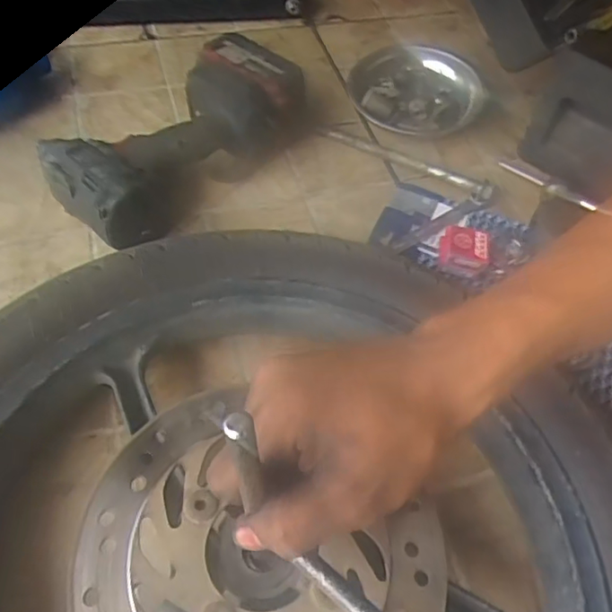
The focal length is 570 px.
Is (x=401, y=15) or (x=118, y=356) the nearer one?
(x=118, y=356)

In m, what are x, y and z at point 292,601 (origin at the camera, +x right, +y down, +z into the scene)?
(-0.006, 0.144, 0.281)

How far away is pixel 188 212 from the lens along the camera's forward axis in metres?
0.535

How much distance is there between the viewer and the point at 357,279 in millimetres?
423

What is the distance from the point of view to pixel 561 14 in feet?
2.025

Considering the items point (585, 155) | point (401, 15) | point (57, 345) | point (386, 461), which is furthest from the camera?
point (401, 15)

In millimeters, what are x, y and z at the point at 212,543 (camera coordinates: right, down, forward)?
(-48, 121, 294)

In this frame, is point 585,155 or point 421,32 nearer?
point 585,155

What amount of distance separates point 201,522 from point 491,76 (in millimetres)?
586

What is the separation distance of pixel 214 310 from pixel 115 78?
1.261 feet

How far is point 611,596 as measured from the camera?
0.313 meters

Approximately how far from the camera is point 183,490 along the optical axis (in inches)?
12.14

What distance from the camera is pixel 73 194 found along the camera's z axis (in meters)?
0.479

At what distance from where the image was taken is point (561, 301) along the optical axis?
0.266 meters

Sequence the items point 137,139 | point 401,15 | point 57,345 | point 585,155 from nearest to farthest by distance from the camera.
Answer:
point 57,345
point 137,139
point 585,155
point 401,15

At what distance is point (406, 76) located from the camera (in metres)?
0.656

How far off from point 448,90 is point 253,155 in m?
0.241

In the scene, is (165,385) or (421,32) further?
(421,32)

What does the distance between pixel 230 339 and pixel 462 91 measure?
41.0cm

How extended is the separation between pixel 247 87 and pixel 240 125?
3.6cm

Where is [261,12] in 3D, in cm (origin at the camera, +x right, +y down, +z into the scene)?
(-5.6, -37.0, 72.3)

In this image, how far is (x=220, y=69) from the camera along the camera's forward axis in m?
0.548
